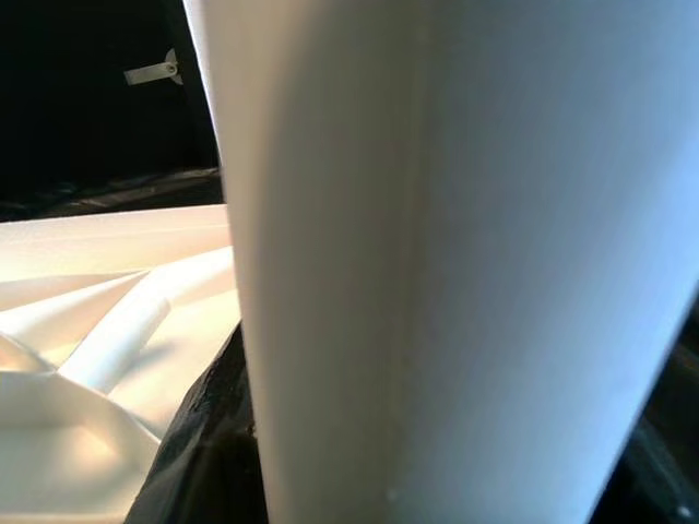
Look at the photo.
I want the one farther from the camera, the point at (x=255, y=467) or the point at (x=556, y=78). -> the point at (x=255, y=467)
Does the point at (x=214, y=371) appear deeper in the image than the point at (x=442, y=318)? (Y/N) -> Y
Need depth of the point at (x=255, y=180) from the camera. Round it. -> 2 inches
How far is the point at (x=407, y=441) from me, looking through this camera? Round it. -> 2 inches
